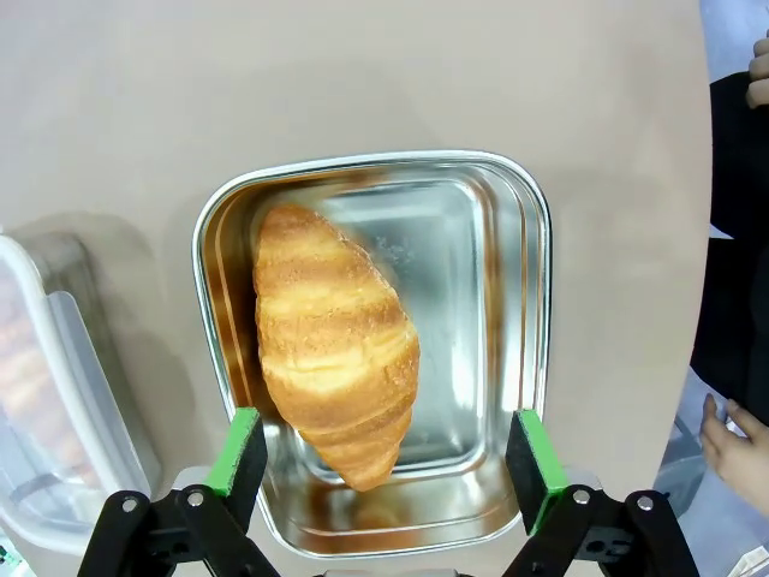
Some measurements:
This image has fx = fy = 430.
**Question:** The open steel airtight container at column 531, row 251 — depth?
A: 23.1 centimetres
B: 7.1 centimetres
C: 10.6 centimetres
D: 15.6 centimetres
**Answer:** D: 15.6 centimetres

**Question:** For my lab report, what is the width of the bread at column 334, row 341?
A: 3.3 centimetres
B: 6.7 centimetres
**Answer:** B: 6.7 centimetres

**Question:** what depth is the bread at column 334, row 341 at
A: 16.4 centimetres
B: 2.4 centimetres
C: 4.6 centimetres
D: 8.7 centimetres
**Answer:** A: 16.4 centimetres

